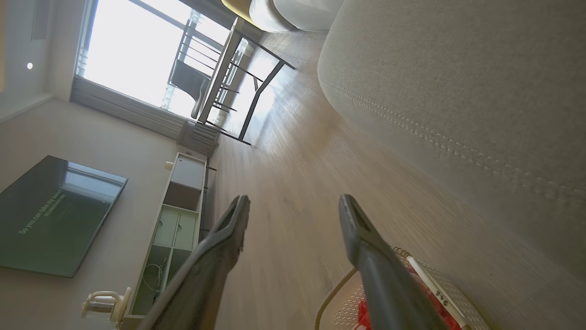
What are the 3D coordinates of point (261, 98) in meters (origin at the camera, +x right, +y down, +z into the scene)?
(-0.284, -0.607, 2.086)

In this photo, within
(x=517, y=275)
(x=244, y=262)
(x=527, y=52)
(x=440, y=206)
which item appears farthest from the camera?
(x=244, y=262)

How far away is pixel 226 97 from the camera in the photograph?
10.666 ft

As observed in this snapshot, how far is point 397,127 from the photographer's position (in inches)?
10.07

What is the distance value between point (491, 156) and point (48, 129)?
3764mm

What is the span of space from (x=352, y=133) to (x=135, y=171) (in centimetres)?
273.1

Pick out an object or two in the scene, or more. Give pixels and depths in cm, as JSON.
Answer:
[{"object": "basket", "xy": [439, 289], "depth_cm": 31.1}]

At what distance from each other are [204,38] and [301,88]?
2.795 meters

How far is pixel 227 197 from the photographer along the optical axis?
201.3cm

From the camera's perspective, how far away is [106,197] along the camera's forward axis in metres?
2.075

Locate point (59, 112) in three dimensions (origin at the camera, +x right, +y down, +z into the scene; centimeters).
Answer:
(-300.8, -67.1, 280.4)

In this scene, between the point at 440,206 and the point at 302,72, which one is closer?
the point at 440,206

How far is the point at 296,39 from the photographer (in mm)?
1730

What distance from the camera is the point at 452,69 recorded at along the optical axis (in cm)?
18.9

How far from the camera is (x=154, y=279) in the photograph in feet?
5.316

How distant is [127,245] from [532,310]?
7.850 ft

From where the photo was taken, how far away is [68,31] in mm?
2747

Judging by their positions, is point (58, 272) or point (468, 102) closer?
point (468, 102)
